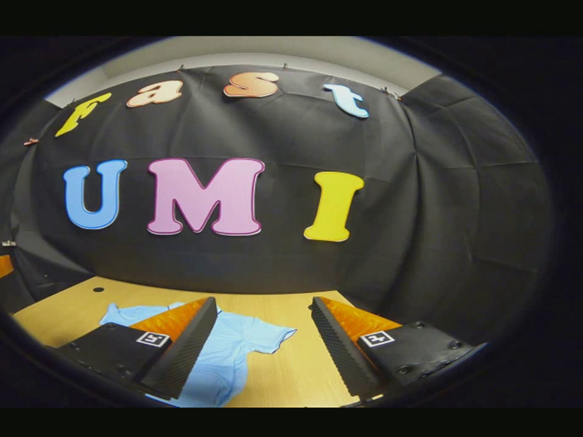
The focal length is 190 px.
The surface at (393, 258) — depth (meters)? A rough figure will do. 0.66 meters
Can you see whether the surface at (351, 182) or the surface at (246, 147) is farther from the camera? The surface at (351, 182)
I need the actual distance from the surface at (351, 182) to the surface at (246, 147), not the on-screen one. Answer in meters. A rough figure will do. 0.35 meters
